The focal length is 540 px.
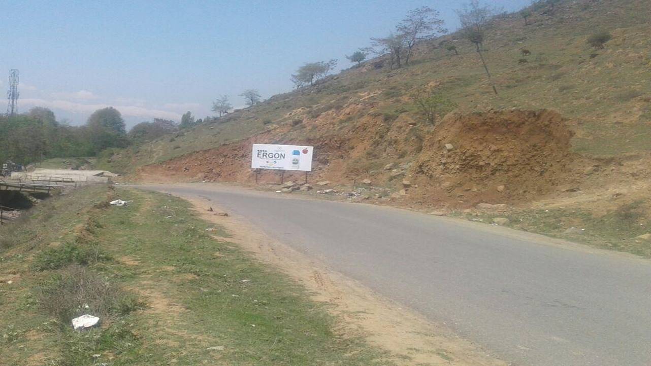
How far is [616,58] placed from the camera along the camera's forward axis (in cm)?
2906

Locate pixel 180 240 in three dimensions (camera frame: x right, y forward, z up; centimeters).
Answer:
(-341, 1283, -135)

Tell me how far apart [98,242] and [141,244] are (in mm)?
882

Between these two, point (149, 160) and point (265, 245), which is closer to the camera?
point (265, 245)

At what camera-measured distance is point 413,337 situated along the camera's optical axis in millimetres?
6297

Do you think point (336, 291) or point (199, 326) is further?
point (336, 291)

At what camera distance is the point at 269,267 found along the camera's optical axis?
10.5 metres

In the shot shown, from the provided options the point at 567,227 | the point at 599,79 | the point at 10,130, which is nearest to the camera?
the point at 567,227

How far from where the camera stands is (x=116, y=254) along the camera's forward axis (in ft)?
35.1

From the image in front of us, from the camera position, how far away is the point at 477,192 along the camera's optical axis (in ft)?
76.1

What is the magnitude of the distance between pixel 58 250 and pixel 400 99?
38834 millimetres

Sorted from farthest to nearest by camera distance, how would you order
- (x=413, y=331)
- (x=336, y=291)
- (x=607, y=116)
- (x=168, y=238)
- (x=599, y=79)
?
(x=599, y=79)
(x=607, y=116)
(x=168, y=238)
(x=336, y=291)
(x=413, y=331)

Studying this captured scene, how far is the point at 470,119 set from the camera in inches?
1035

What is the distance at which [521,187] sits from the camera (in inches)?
866

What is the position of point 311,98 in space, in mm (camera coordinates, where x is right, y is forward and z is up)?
(-1754, 68438, 10622)

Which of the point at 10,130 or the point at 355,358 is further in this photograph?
the point at 10,130

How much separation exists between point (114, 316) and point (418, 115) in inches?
1364

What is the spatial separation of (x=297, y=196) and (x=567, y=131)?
15101 millimetres

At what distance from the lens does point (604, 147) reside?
20859 mm

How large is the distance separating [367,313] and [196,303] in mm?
2310

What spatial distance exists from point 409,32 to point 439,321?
7104 centimetres

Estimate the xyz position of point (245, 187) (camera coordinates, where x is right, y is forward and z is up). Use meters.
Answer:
(-5.90, 40.19, -0.32)

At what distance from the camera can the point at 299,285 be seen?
29.7ft
